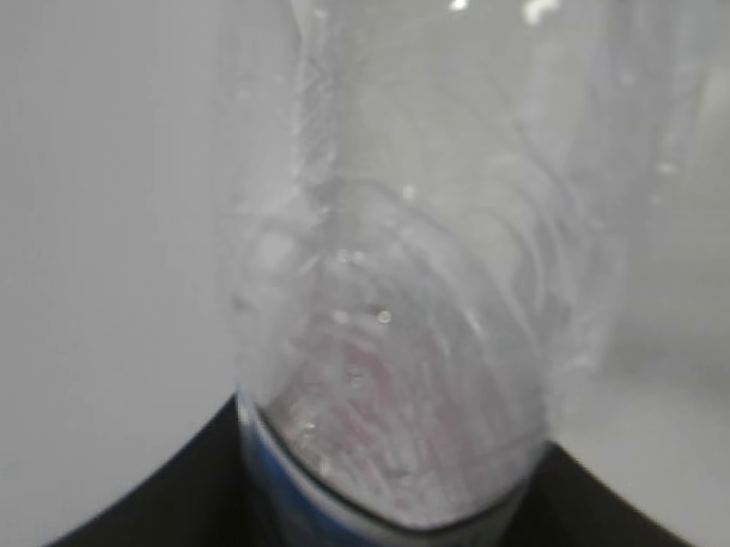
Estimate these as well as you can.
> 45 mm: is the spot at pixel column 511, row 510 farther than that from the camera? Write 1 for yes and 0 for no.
1
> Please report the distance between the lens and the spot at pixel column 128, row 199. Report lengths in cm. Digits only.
31.4
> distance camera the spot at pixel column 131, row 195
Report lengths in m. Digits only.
0.314
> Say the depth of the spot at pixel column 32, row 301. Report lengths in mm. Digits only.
294
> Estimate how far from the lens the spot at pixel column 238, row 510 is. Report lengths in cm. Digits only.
7.7
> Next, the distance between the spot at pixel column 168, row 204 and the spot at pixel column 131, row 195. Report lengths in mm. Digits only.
19
